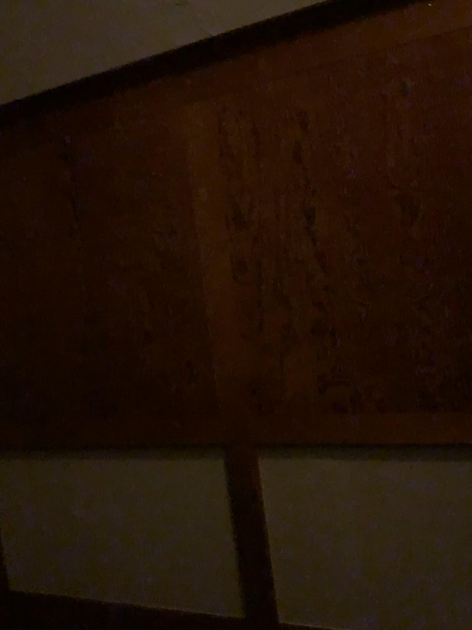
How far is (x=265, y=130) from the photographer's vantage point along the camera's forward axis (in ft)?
5.68

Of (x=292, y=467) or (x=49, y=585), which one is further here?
(x=49, y=585)

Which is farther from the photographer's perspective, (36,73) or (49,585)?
(49,585)

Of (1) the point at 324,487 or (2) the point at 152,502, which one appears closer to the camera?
(1) the point at 324,487

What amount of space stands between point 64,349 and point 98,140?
0.83m

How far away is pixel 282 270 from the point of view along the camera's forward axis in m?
1.76

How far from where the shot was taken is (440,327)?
5.24 ft

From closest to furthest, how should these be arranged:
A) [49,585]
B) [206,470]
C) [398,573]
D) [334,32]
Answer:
[334,32]
[398,573]
[206,470]
[49,585]

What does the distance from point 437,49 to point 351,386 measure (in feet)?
3.41

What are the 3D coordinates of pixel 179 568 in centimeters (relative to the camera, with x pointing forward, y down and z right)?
(205, 101, -22)

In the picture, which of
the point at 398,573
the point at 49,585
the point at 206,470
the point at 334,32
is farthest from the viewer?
the point at 49,585

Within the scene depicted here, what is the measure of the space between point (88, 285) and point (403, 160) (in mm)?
1209

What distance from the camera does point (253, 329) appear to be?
181 cm

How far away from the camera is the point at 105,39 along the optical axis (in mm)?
1951

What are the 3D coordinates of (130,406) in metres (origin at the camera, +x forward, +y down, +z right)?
(2.02, 0.38, -0.40)

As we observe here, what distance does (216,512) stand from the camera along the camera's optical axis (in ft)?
6.35

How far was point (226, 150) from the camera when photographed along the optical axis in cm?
178

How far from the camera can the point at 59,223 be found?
2064 millimetres

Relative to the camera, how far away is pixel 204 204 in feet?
6.00

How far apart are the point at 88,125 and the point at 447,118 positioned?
125 cm

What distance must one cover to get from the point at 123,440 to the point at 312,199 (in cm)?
115

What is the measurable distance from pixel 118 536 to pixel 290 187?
5.02 ft

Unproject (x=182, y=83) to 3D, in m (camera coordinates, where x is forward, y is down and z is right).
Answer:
(1.82, -0.77, -0.18)
